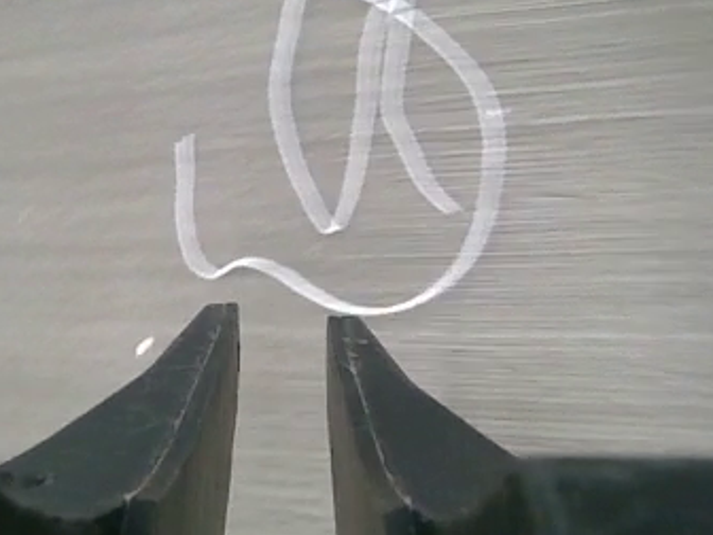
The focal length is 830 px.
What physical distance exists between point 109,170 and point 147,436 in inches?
12.13

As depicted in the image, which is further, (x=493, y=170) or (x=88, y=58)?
(x=88, y=58)

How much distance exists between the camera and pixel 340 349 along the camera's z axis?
12.6cm

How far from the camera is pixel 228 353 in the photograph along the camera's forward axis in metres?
0.138

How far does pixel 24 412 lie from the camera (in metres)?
0.350

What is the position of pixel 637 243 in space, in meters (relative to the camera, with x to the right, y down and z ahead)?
(0.100, -0.009, 0.303)

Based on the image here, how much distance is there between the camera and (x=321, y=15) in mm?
367

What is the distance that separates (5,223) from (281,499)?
0.618ft

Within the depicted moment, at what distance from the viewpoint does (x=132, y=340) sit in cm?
34.6

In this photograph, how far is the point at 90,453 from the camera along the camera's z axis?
81mm

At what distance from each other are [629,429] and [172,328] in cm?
17.9

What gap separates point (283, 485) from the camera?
0.312 m

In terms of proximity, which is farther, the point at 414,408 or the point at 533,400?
the point at 533,400

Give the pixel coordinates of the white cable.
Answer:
[355, 151]

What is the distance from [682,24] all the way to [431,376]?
16.5 cm

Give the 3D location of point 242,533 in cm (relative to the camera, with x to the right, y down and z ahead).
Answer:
(-4.3, 9.9, 31.1)

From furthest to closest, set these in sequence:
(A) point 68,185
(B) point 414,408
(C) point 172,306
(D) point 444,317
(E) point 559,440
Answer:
1. (A) point 68,185
2. (C) point 172,306
3. (D) point 444,317
4. (E) point 559,440
5. (B) point 414,408

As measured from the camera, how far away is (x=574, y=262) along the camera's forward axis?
0.308 meters
